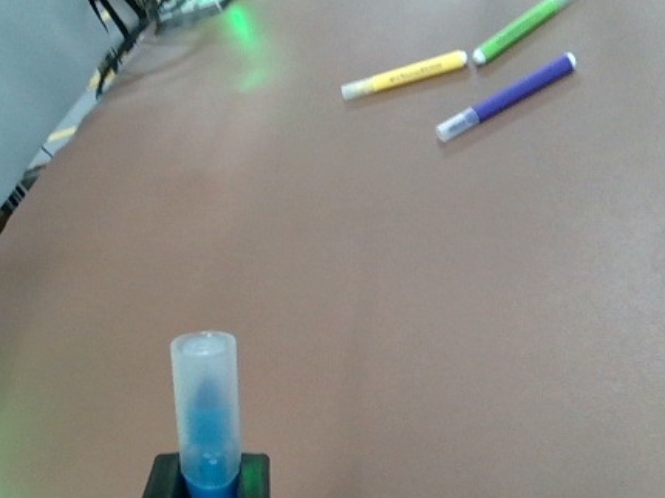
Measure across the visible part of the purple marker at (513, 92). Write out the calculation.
Real span ≈ 13.3 cm
Edges: (437, 136), (574, 59)
Span in the image = √((574 − 437)² + (136 − 59)²) = 157 px
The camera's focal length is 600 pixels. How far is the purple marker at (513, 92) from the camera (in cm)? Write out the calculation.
Distance from the camera = focal length × real span / span in the image = 600 × 13.3 / 157 = 50.8 cm
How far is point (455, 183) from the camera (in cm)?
49.3
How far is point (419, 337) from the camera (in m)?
0.405
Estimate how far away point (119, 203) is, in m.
0.732
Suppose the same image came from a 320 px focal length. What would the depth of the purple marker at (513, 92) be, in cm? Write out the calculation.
Distance from the camera = focal length × real span / span in the image = 320 × 13.3 / 157 = 27.1 cm
